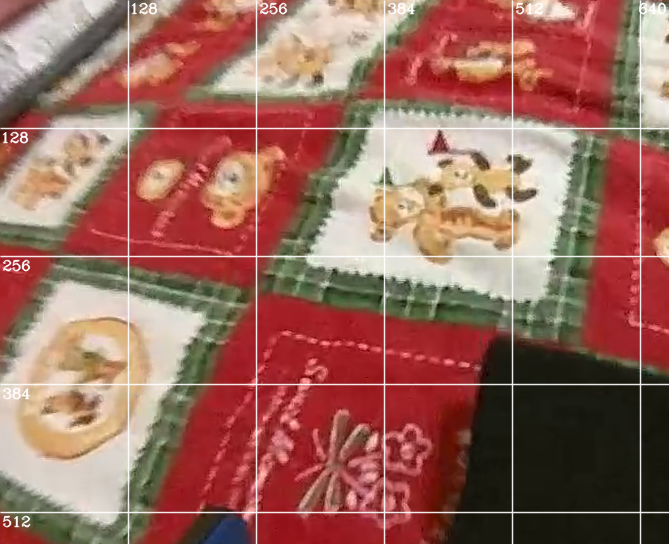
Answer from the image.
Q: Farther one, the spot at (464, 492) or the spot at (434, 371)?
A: The spot at (434, 371).
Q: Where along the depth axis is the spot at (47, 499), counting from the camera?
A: About 15.9 centimeters.
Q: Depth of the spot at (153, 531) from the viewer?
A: About 14.5 centimeters.
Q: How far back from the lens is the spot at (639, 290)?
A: About 15.2 centimeters.
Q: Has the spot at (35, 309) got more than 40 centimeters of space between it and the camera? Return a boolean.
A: False
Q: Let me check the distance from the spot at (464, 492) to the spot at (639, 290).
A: About 7.8 centimeters.
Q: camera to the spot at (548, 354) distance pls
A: About 13.5 centimeters.
